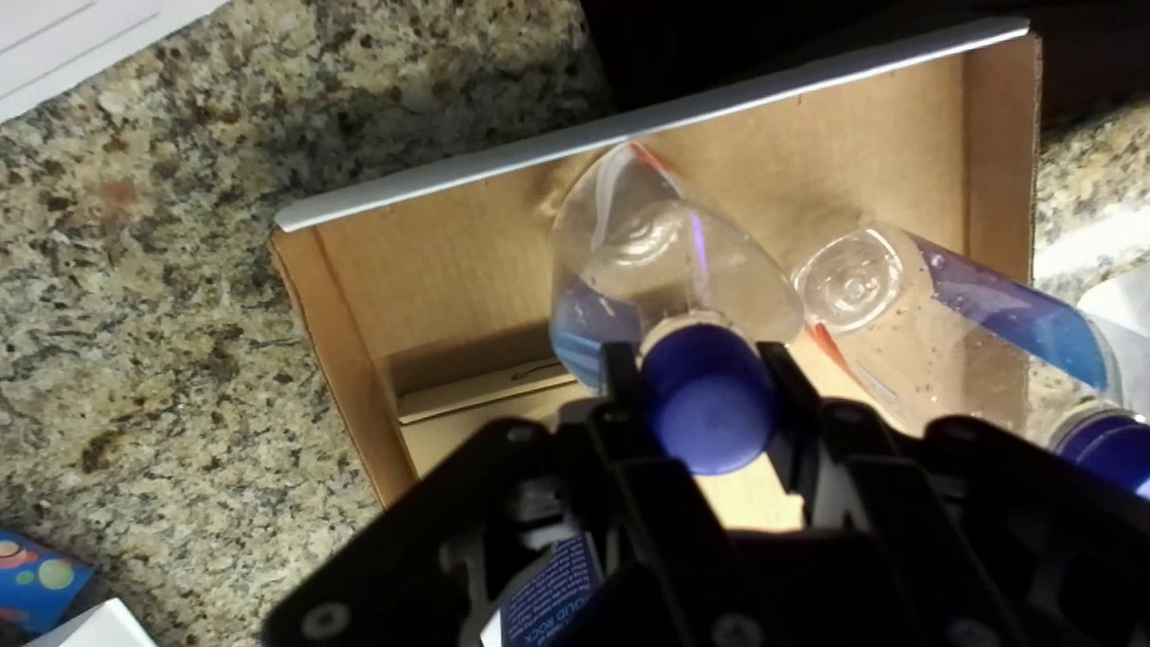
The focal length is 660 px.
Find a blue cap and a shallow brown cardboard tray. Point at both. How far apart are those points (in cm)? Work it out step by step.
Blue cap: pixel (712, 412), depth ~ 14.4 cm
Shallow brown cardboard tray: pixel (900, 145), depth ~ 31.8 cm
Difference across the image ~ 16.4 cm
Depth difference = 31.8 - 14.4 = 17.4 cm
Straight-line distance = sqrt(difference across the image**2 + depth difference**2) = sqrt(16.4**2 + 17.4**2) = 23.9 cm
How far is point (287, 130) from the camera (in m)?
0.289
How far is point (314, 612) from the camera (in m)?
0.080
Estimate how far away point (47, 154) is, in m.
0.281
